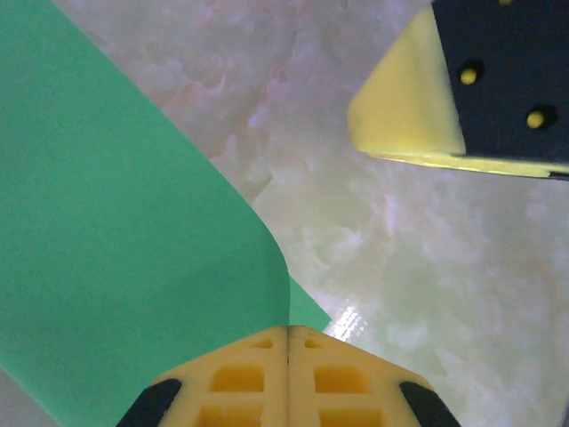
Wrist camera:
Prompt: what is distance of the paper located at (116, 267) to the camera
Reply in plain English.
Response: About 14.0 centimeters from the camera.

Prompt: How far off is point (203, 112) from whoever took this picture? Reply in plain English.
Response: Around 17.0 centimeters.

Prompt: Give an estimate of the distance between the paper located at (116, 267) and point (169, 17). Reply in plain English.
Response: That's roughly 12.6 centimeters.

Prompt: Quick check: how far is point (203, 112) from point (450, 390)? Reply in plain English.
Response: Estimated: 19.1 centimeters.

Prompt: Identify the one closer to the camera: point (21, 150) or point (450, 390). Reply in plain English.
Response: point (21, 150)

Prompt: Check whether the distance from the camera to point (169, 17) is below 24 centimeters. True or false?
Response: True

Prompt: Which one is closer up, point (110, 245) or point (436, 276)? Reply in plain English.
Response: Point (110, 245), it seems.

